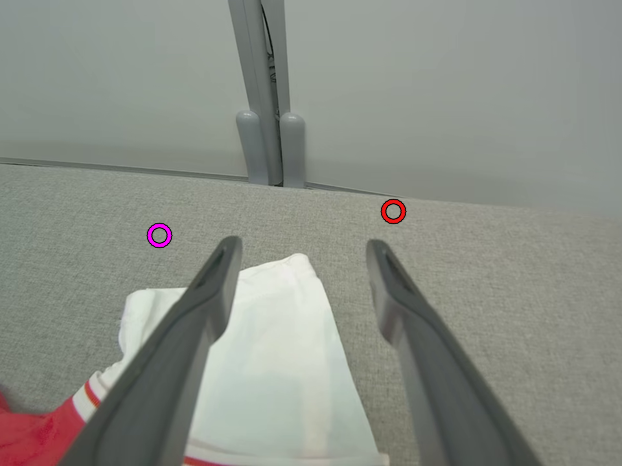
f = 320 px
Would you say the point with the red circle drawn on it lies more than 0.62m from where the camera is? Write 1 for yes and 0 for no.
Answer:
0
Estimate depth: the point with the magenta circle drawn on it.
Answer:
0.229m
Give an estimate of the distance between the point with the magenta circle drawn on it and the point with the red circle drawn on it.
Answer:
0.179m
